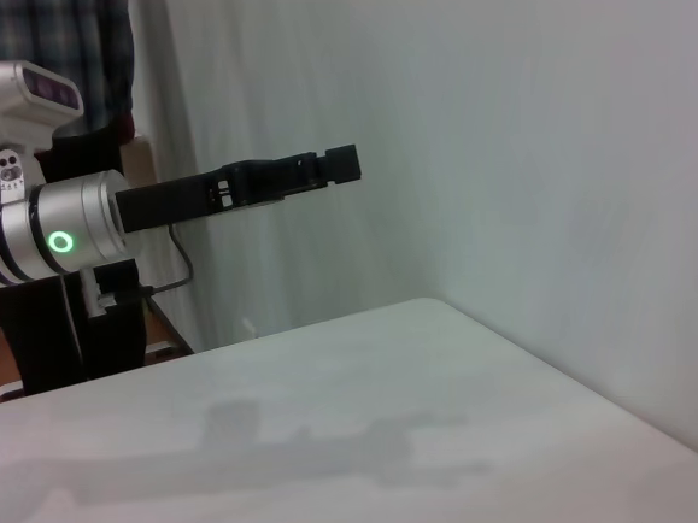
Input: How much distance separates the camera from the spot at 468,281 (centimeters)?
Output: 79.9cm.
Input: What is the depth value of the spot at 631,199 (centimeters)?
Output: 57.2cm.
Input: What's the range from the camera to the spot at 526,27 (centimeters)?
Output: 62.8cm.
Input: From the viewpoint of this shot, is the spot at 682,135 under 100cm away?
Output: Yes.
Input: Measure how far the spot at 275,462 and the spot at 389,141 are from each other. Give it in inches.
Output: 16.8in.
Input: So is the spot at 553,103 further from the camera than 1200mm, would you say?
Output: No.
